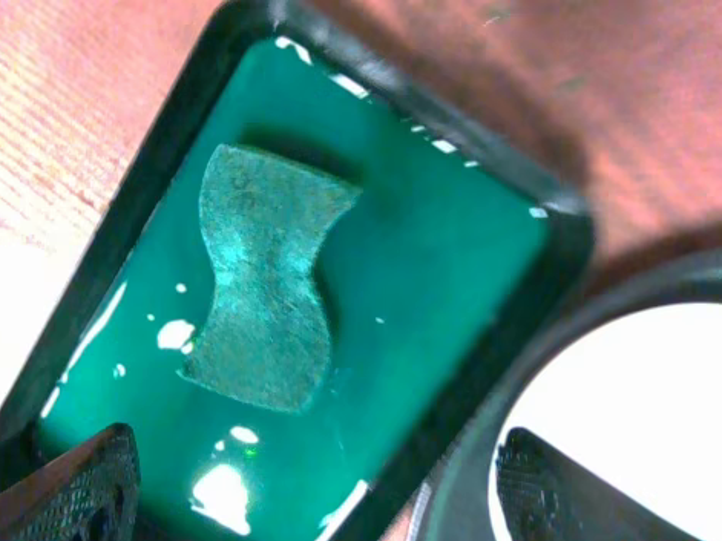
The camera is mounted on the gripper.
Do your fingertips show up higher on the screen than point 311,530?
Yes.
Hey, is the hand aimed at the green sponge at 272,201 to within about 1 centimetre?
no
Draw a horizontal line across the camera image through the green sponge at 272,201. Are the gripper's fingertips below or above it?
In the camera image, the gripper's fingertips are below the green sponge at 272,201.
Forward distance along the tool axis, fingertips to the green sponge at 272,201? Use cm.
13.9 centimetres or so.
